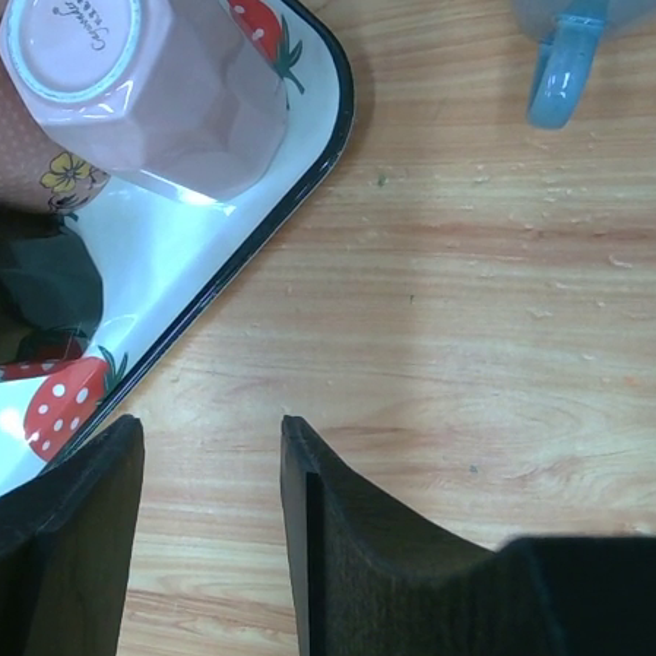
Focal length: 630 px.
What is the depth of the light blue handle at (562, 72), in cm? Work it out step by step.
Physical size ≈ 1.6 cm
Edges: (538, 64), (586, 80)
Apparent size = √((586 - 538)² + (80 - 64)²) = 51 px
Distance = focal length · physical size / apparent size = 630 · 1.6 / 51 = 19.8 cm
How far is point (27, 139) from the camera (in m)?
0.253
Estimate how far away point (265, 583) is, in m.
0.317
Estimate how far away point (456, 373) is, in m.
0.280
